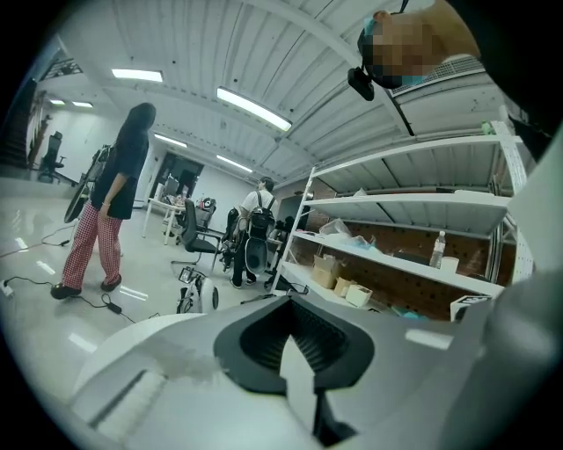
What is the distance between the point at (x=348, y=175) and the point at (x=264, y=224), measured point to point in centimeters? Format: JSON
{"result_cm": 114}
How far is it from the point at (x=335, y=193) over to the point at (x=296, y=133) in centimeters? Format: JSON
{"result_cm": 139}
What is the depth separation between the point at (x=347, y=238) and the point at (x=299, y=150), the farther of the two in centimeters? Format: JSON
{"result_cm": 141}
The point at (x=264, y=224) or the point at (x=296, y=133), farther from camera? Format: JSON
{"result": "point at (x=296, y=133)"}
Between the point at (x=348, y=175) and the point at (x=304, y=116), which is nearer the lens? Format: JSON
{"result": "point at (x=348, y=175)"}
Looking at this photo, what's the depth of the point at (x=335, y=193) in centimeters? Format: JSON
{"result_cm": 198}
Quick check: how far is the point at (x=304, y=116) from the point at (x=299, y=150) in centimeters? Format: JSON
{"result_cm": 82}
